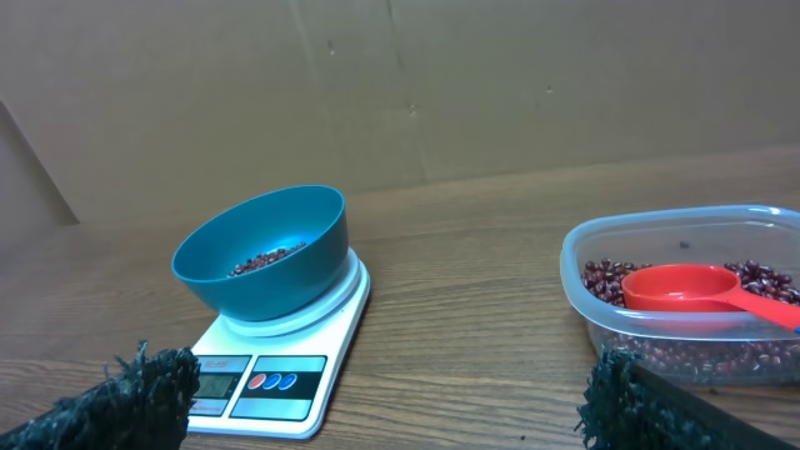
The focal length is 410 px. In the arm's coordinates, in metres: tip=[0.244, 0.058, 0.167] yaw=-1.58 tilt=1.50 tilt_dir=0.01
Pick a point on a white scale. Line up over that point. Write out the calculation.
White scale: at (273, 360)
Where the gripper would land: below the picture
Gap right in the picture: about -0.145 m
Gap up in the picture: about 0.176 m
Picture right, in the arm's axes = (cos(yaw), sin(yaw)) = (cos(-1.58), sin(-1.58)) = (-0.009, -1.000)
Picture up, in the arm's axes = (-sin(yaw), cos(yaw)) = (1.000, -0.009)
Move = gap right * picture right + gap up * picture up = -0.145 * (-0.009, -1.000) + 0.176 * (1.000, -0.009) = (0.177, 0.143) m
Goal = tip + move = (0.244, 0.058) + (0.177, 0.143) = (0.421, 0.201) m
Distance to move = sqrt(0.177^2 + 0.143^2) = 0.228 m
Already lined up (within 0.02 m)? 0.228 >= 0.02, so no
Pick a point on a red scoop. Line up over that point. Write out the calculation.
Red scoop: at (679, 288)
Where the gripper would land: below the picture
Gap right in the picture: about 0.167 m
Gap up in the picture: about 0.156 m
Picture right, in the arm's axes = (cos(yaw), sin(yaw)) = (cos(-1.58), sin(-1.58)) = (-0.009, -1.000)
Picture up, in the arm's axes = (-sin(yaw), cos(yaw)) = (1.000, -0.009)
Move = gap right * picture right + gap up * picture up = 0.167 * (-0.009, -1.000) + 0.156 * (1.000, -0.009) = (0.154, -0.168) m
Goal = tip + move = (0.244, 0.058) + (0.154, -0.168) = (0.398, -0.110) m
Distance to move = sqrt(0.154^2 + (-0.168)^2) = 0.228 m
Already lined up (within 0.02 m)? 0.228 >= 0.02, so no
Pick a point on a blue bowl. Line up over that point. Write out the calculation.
Blue bowl: at (293, 216)
Where the gripper would land: below the picture
Gap right in the picture: about -0.149 m
Gap up in the picture: about 0.344 m
Picture right, in the arm's axes = (cos(yaw), sin(yaw)) = (cos(-1.58), sin(-1.58)) = (-0.009, -1.000)
Picture up, in the arm's axes = (-sin(yaw), cos(yaw)) = (1.000, -0.009)
Move = gap right * picture right + gap up * picture up = -0.149 * (-0.009, -1.000) + 0.344 * (1.000, -0.009) = (0.345, 0.146) m
Goal = tip + move = (0.244, 0.058) + (0.345, 0.146) = (0.589, 0.204) m
Distance to move = sqrt(0.345^2 + 0.146^2) = 0.375 m
Already lined up (within 0.02 m)? 0.375 >= 0.02, so no
